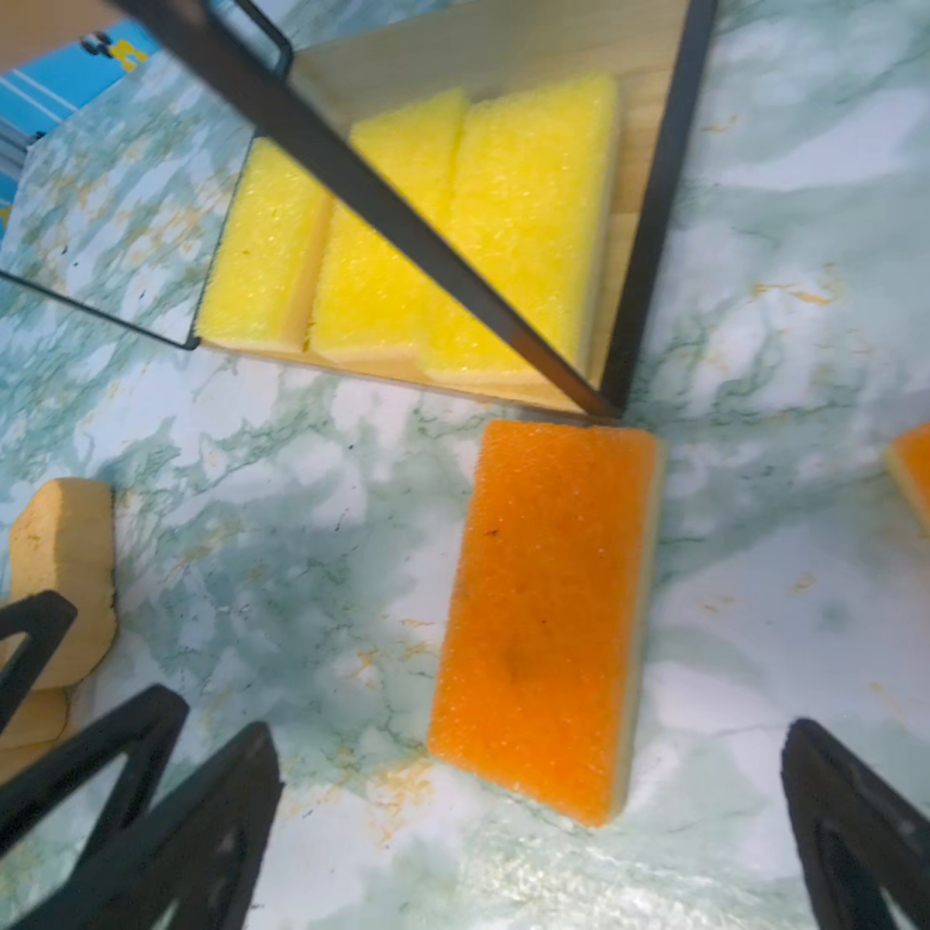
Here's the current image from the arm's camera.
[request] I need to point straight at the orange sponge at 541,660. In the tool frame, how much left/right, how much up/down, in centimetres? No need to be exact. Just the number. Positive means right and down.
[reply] (1, 5)
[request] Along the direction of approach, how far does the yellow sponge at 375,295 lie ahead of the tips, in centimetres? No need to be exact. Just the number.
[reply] 18
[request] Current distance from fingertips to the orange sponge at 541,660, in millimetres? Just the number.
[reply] 83
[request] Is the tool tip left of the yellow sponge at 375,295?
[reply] no
